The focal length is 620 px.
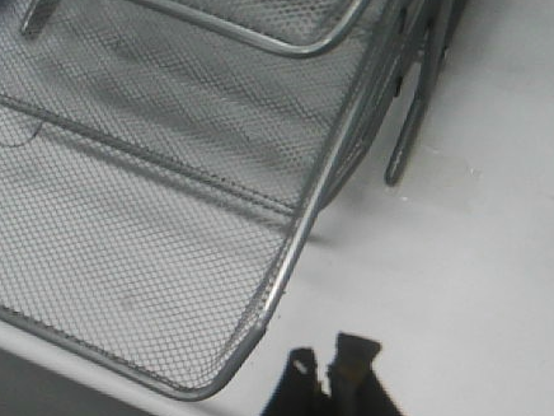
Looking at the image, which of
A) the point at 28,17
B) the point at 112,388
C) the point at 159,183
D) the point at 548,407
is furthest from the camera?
the point at 28,17

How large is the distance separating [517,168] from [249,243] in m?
0.178

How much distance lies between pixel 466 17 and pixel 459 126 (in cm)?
8.4

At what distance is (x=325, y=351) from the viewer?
1.219 ft

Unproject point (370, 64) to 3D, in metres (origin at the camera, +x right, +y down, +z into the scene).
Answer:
(0.042, -0.064, 0.280)

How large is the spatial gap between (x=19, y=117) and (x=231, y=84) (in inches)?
5.79

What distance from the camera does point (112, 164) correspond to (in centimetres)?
42.6

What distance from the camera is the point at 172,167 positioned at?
0.419 metres

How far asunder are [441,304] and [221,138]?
0.584 ft

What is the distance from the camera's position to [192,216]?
40.7cm

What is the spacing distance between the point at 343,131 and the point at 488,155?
16.5 centimetres

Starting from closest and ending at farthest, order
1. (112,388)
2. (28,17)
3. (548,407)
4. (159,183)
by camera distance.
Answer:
(548,407) < (112,388) < (159,183) < (28,17)

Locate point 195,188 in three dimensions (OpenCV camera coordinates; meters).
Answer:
(-0.053, -0.012, 0.413)

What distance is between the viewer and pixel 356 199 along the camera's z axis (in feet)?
1.310

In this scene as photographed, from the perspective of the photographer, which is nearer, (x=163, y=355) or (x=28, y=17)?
(x=163, y=355)

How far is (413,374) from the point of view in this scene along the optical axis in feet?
1.183

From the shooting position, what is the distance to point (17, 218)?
422 millimetres

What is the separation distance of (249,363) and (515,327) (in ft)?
0.522

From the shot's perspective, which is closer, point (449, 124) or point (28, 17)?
point (449, 124)

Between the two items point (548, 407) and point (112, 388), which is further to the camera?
point (112, 388)

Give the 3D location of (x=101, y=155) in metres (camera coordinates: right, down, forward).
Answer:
(-0.117, -0.035, 0.429)

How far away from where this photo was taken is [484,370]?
1.167 feet

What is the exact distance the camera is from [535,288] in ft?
1.205
